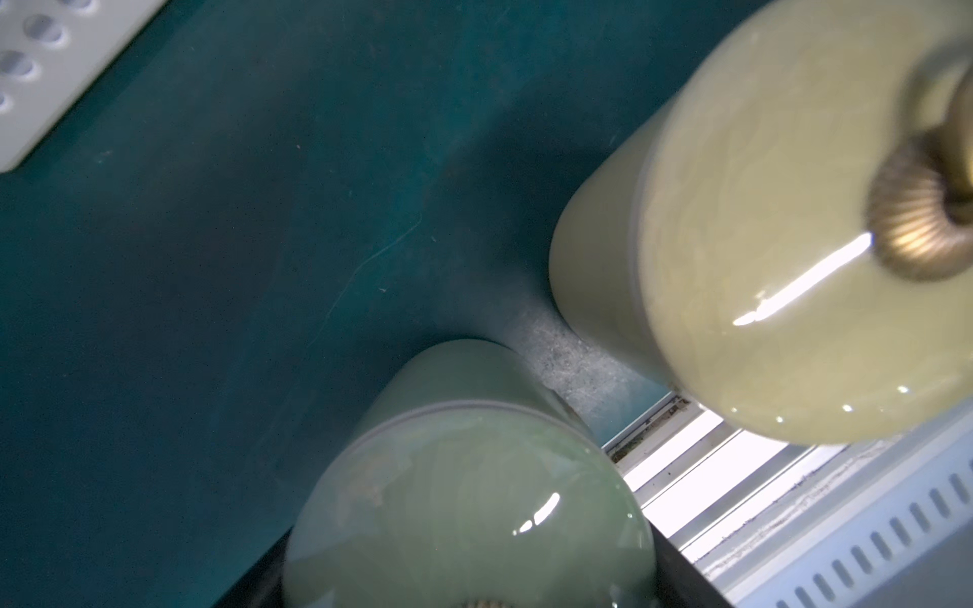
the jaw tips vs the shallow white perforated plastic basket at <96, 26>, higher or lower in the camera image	lower
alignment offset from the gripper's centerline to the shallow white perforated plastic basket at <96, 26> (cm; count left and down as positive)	13, -12
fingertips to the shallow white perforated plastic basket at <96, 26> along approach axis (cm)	8
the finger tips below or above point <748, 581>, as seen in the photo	above
